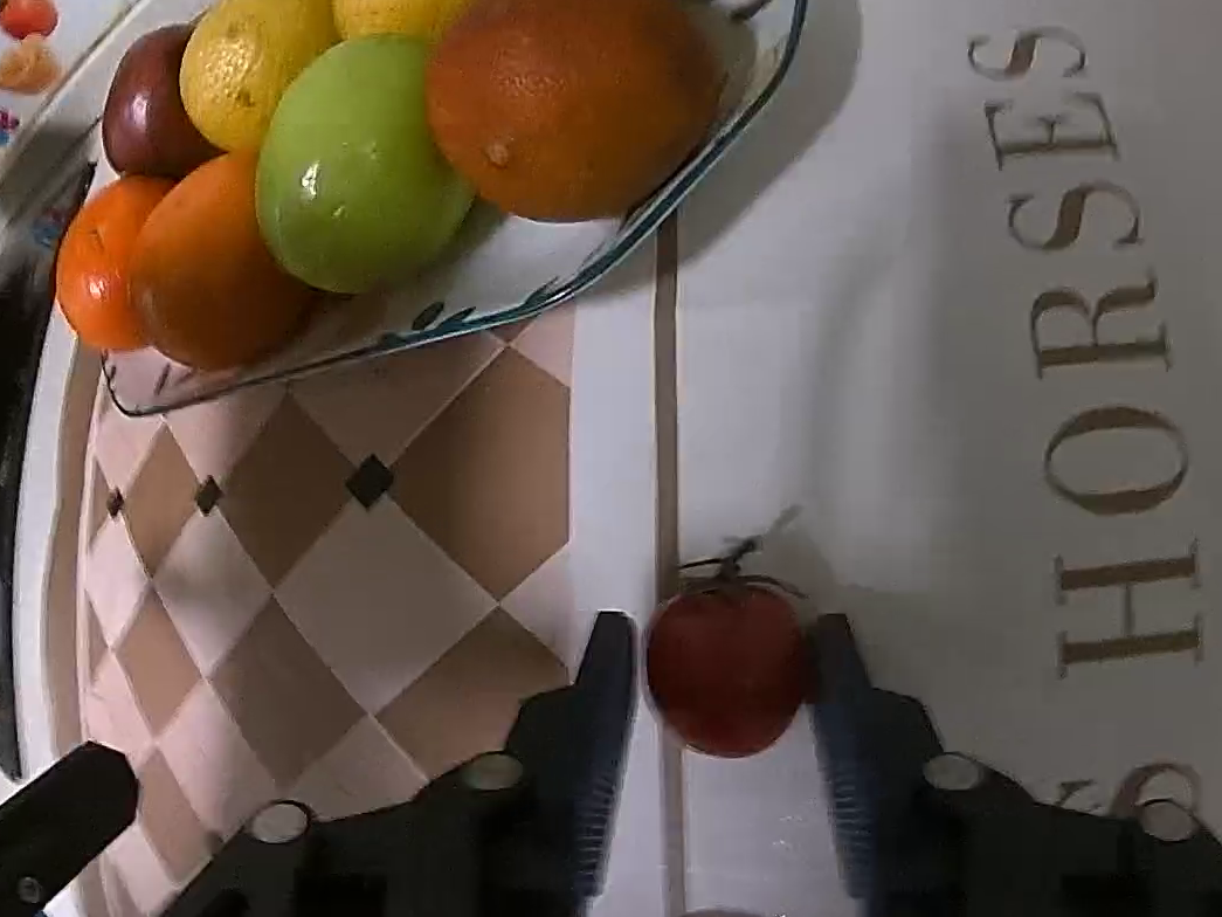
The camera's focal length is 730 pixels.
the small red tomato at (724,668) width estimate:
3 cm.
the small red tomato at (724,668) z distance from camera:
11 cm.
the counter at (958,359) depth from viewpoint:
13 cm.
